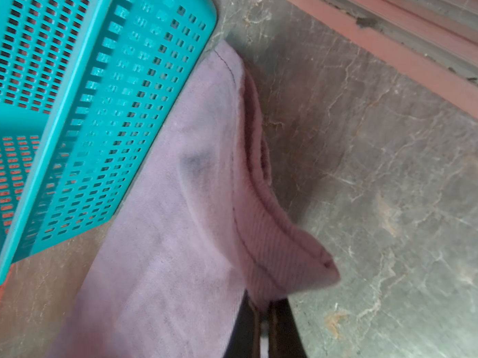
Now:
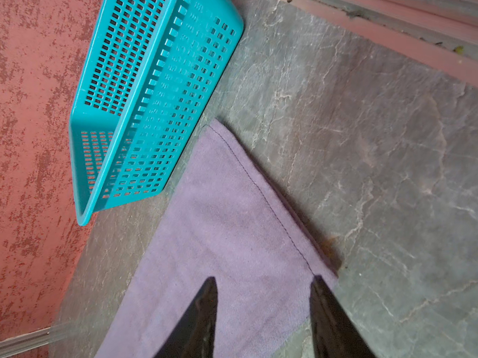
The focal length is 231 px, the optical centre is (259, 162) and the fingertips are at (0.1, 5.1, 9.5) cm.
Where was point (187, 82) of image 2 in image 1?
[140, 92]
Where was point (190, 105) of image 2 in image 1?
[146, 119]
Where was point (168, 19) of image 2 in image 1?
[106, 8]
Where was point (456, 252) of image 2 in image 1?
out of view
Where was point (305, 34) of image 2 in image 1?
[303, 43]
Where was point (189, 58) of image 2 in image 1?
[141, 63]
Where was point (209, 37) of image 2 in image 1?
[170, 32]
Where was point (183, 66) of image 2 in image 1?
[134, 74]
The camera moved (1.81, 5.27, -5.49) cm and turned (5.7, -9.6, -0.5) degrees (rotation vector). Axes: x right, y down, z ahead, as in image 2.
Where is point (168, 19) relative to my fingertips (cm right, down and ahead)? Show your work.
In image 1: (106, 8)
Lens distortion: small, but non-square pixels can throw off triangulation
Depth ~ 20.7 cm
Right of the camera ~ -8.2 cm
Down from the camera ~ -12.0 cm
From the fingertips = (right, down, depth) - fingertips = (-8.2, -12.0, 20.7) - (0.1, 5.1, 9.5) = (-8.3, -17.1, 11.2) cm
Would closing now pinch that exact spot? no
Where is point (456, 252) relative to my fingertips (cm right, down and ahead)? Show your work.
In image 1: out of view, so can't triangulate
Depth ~ 13.8 cm
Right of the camera ~ 11.8 cm
Down from the camera ~ 5.1 cm
From the fingertips = (right, down, depth) - fingertips = (11.8, 5.1, 13.8) - (0.1, 5.1, 9.5) = (11.7, 0.0, 4.3) cm
Would closing now pinch that exact spot? no
